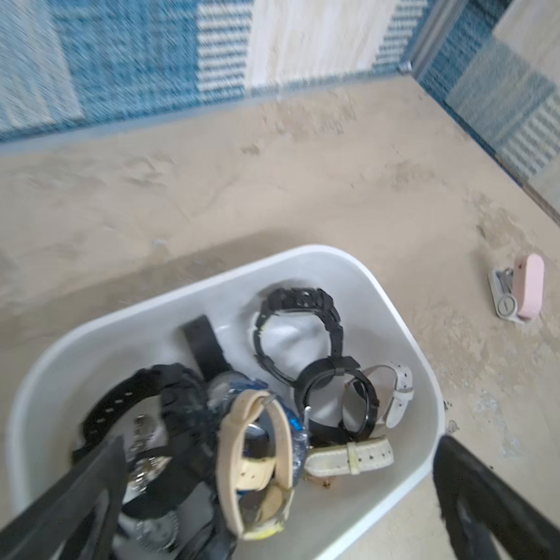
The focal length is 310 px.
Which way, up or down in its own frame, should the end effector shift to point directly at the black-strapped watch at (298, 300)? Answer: down
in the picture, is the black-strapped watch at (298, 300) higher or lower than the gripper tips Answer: higher
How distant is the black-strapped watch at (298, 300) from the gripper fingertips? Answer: approximately 14.5 centimeters
